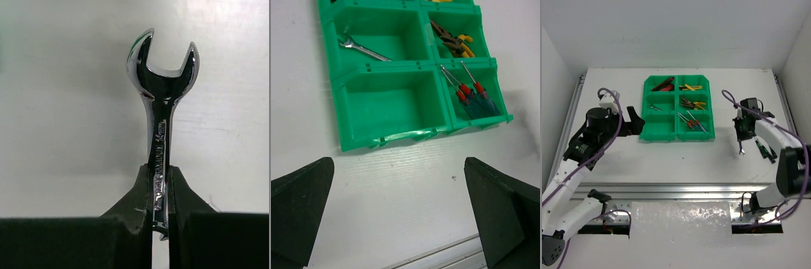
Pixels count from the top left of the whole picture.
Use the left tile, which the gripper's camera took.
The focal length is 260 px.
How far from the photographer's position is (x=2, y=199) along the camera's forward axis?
0.779 feet

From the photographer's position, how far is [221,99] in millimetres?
185

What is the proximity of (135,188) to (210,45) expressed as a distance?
11.3 centimetres

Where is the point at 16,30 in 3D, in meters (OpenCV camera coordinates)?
(-0.074, -0.065, 0.171)

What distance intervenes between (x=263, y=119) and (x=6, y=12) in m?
0.190

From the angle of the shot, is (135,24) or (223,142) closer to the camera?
(135,24)

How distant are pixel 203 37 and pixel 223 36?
0.52 inches

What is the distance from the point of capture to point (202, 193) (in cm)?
22.7

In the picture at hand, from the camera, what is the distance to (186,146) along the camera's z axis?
20.5 cm

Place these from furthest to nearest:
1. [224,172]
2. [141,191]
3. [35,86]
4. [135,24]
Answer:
[224,172] > [35,86] > [135,24] > [141,191]

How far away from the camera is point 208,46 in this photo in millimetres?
168

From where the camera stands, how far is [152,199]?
97 millimetres

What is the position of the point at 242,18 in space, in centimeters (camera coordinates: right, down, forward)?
(7.0, -7.5, 15.9)

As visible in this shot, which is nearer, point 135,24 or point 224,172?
point 135,24

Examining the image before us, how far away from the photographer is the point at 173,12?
16.0 centimetres

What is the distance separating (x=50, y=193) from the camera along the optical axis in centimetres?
23.2

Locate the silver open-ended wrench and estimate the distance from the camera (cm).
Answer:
[160,122], 11.6 cm

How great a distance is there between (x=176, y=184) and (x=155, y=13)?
0.110 m
